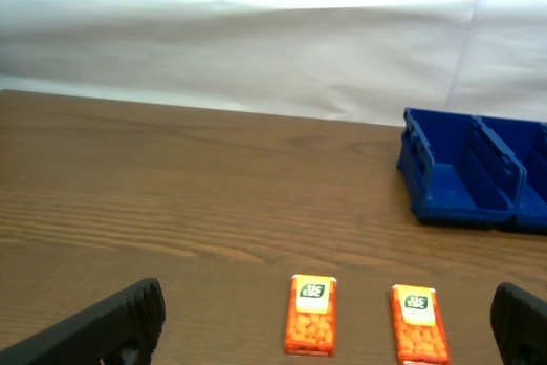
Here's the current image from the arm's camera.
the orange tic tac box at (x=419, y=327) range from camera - 0.26m.
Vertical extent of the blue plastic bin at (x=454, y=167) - 0.08m.
